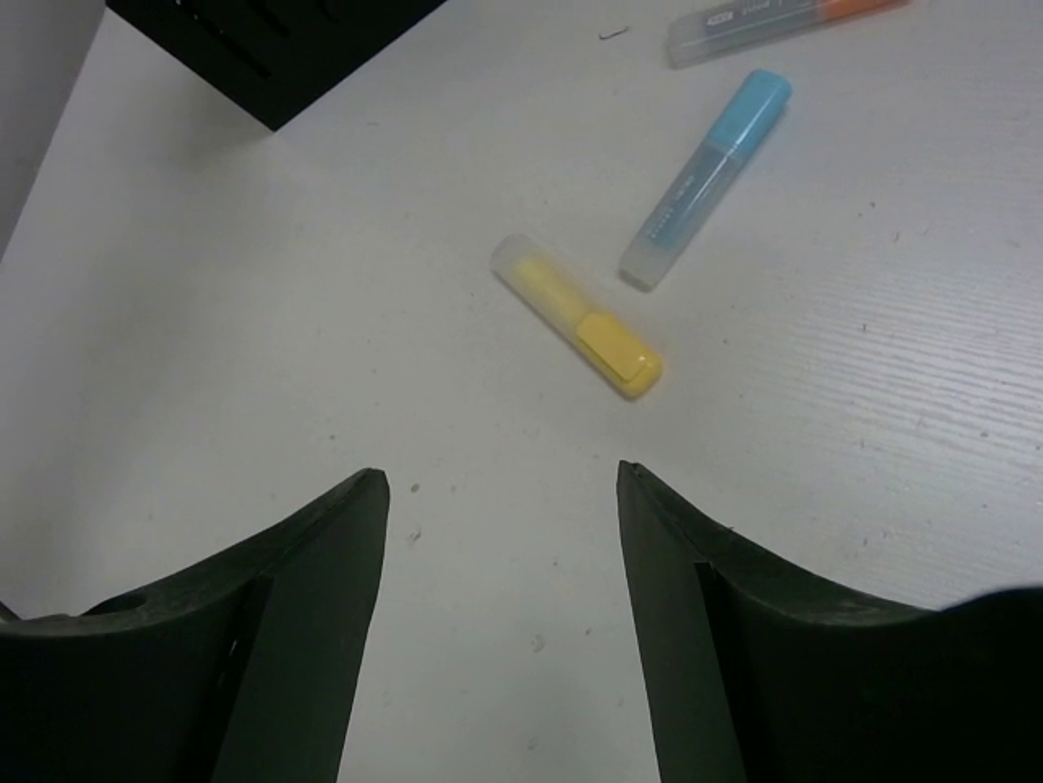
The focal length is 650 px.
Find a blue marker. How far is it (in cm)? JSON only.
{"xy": [752, 115], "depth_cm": 31.1}
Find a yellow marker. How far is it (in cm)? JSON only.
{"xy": [533, 276], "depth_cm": 34.8}
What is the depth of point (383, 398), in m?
0.387
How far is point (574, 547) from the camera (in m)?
0.320
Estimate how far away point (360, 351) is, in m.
0.402
